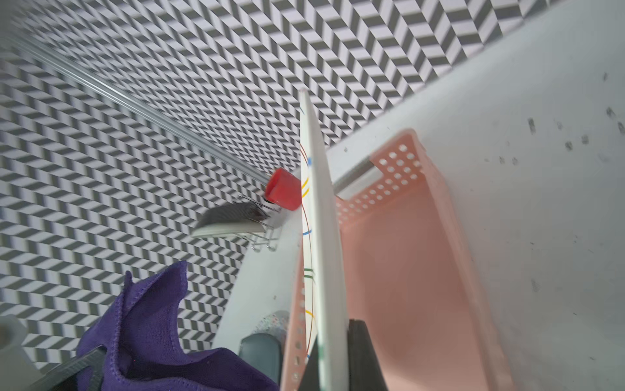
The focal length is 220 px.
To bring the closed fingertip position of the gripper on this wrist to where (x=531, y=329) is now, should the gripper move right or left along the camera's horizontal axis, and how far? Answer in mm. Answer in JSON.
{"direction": "right", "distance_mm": 168}

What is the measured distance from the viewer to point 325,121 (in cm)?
54.7

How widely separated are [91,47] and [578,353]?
95.3 centimetres

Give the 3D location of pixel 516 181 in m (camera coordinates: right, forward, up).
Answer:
(0.201, 0.227, 0.020)

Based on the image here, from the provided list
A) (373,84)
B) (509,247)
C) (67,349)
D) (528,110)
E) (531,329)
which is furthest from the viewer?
(67,349)

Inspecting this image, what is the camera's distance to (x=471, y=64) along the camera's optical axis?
33.9 centimetres

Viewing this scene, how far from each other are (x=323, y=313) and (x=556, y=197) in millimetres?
253

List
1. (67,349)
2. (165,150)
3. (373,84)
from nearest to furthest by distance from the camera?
(373,84), (67,349), (165,150)

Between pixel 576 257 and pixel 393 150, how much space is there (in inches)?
7.14

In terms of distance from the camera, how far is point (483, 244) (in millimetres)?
225

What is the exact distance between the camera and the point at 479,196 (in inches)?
9.78

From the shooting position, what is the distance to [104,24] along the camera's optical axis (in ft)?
1.531

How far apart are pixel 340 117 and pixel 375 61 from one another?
0.147 m

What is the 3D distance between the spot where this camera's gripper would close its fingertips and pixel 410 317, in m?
0.196

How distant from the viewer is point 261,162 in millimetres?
797

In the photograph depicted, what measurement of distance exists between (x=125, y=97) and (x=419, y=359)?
3.058 feet

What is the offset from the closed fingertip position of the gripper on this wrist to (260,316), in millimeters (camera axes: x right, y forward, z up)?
(-148, 419, -201)

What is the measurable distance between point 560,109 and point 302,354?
1.060 feet

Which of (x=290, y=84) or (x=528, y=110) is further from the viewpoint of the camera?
(x=290, y=84)

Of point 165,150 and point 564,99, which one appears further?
point 165,150

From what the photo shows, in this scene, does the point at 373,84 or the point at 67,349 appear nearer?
the point at 373,84

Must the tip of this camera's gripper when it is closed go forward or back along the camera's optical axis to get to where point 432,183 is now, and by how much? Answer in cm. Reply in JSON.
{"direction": "forward", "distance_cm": 11.5}

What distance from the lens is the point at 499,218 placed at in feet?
0.740

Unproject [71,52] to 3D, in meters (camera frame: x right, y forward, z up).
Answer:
(-0.649, 0.564, 0.358)

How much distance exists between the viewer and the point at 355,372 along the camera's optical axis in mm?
63

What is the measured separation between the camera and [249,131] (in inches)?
26.35

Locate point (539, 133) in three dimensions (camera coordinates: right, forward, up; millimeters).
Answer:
(227, 230, 68)
